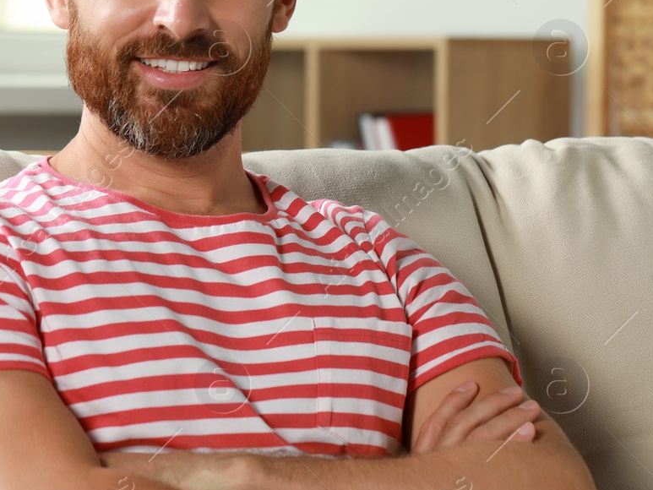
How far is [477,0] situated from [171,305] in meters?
2.24

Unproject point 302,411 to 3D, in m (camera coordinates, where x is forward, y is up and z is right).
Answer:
(1.13, -0.14, -0.02)

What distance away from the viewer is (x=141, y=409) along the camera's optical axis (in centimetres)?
107

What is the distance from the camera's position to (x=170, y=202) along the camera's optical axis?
1267mm

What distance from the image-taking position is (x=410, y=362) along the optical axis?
1211mm

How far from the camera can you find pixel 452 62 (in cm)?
285

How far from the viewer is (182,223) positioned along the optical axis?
1.20 metres

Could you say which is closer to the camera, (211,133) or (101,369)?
(101,369)

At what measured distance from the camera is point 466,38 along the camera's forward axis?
9.38 ft

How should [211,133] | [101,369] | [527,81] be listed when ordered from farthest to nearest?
[527,81] → [211,133] → [101,369]

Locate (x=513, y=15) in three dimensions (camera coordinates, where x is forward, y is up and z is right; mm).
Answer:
(3152, 552, 449)

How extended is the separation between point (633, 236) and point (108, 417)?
2.17 feet

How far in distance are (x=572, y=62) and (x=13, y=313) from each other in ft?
7.30

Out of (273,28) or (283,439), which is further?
(273,28)

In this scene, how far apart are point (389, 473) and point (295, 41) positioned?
2.12 m

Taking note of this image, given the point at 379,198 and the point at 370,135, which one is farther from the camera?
the point at 370,135

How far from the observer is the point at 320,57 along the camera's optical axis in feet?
9.94

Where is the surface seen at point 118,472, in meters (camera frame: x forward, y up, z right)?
(0.98, -0.17, -0.15)

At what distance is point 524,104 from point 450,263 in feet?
5.37

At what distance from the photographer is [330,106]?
3.07 meters

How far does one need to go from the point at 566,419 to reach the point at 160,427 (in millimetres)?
491

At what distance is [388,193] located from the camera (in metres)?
1.45

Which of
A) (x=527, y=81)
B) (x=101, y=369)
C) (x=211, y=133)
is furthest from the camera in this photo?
(x=527, y=81)
